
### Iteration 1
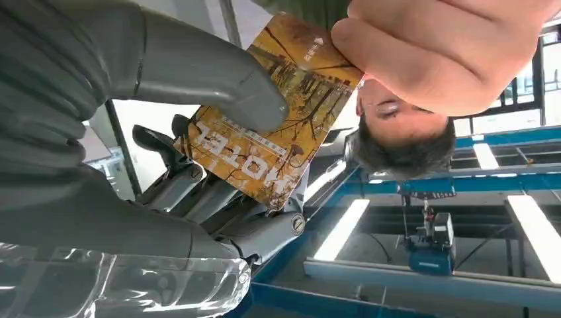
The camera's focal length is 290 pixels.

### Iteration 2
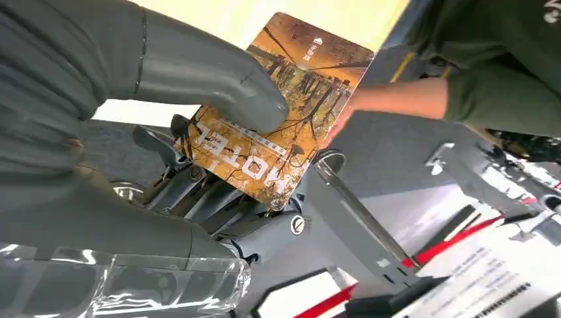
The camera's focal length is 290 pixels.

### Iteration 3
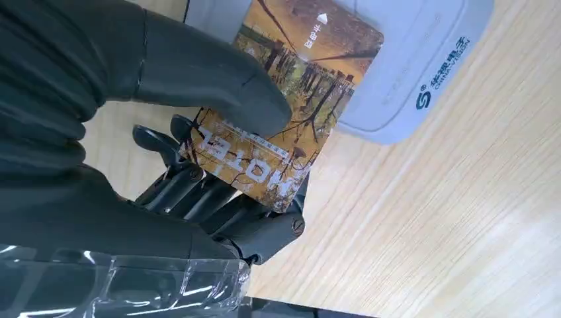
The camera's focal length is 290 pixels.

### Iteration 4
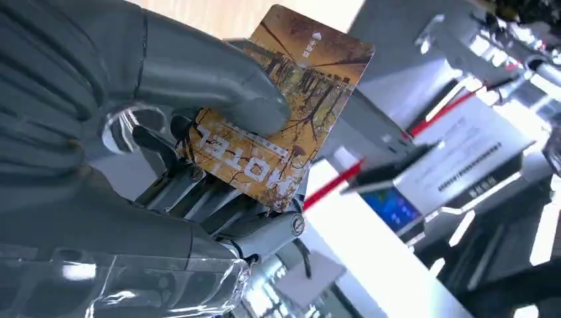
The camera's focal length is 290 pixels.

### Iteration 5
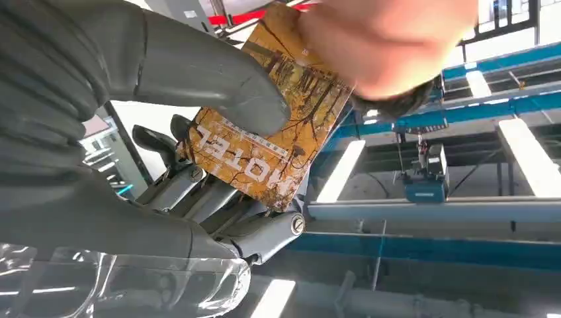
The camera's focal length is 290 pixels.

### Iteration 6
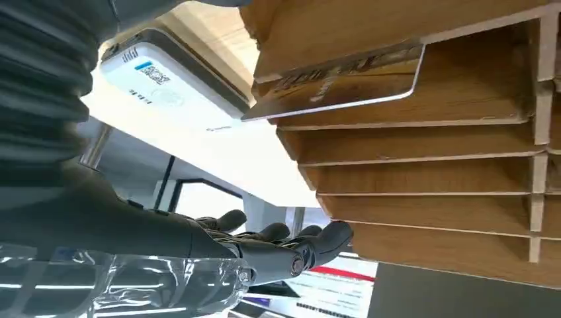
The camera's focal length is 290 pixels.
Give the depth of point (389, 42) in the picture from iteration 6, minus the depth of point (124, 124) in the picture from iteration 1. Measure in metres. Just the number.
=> -3.03
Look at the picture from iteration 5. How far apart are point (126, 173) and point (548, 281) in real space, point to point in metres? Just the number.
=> 4.03
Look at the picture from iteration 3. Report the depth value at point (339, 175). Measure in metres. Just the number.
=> 0.17
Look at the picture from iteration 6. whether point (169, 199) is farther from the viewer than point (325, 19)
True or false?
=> True.
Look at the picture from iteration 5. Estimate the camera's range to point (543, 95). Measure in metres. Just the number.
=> 3.21
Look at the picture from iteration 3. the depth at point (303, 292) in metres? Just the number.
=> 0.23
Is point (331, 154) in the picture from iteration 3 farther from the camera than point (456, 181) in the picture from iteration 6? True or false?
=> True.
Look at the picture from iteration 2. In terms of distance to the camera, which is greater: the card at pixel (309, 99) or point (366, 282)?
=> point (366, 282)
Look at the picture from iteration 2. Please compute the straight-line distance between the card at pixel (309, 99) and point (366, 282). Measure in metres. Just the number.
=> 1.15
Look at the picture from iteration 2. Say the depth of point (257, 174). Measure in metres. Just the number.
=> 0.12
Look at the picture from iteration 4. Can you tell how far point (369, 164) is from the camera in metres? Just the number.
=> 1.36
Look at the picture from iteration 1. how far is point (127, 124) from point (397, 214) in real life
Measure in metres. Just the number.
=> 3.06
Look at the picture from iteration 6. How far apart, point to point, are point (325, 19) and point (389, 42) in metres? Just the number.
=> 0.04
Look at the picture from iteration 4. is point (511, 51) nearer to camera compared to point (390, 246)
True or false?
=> True.
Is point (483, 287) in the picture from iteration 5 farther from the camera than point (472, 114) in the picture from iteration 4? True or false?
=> False.
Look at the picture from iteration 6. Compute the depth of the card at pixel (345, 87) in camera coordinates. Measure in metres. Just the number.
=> 0.09
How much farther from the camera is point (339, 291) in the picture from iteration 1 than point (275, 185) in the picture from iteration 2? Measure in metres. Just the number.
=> 2.20
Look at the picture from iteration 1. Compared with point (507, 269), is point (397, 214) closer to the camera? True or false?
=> False.
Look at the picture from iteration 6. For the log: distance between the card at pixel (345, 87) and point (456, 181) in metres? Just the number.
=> 0.09
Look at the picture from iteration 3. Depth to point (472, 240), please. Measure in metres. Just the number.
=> 0.22
